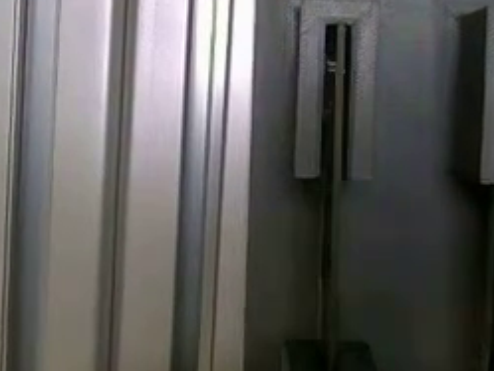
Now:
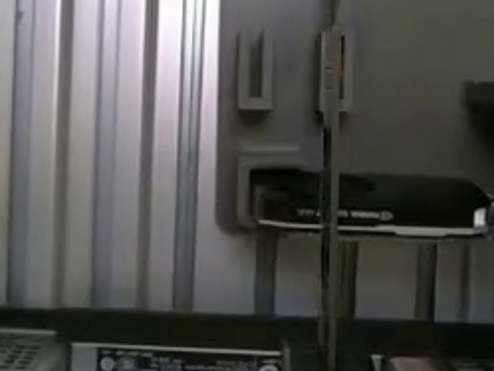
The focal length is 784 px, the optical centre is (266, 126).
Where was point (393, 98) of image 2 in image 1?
out of view
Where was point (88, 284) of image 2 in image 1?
out of view
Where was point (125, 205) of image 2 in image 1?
out of view
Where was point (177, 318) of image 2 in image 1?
out of view
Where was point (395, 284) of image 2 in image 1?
out of view
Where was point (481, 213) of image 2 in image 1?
out of view
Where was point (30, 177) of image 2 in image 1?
out of view
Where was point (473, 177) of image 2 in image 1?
out of view
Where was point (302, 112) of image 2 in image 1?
out of view
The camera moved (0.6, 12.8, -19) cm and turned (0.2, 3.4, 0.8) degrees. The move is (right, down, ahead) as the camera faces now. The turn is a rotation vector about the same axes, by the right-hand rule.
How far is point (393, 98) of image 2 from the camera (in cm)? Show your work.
Same point in image 1: out of view, so can't triangulate
Depth ≈ 37.1 cm
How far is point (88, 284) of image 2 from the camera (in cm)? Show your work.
Same point in image 1: out of view, so can't triangulate
Depth ≈ 37.2 cm
